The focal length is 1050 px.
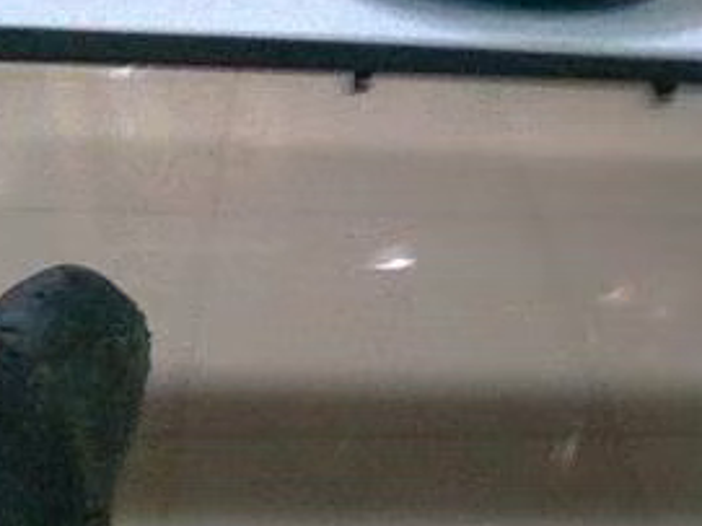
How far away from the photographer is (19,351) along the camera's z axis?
0.261 feet

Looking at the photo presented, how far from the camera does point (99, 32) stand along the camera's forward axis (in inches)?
18.18

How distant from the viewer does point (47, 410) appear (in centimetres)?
8.0

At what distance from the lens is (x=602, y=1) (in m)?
0.51
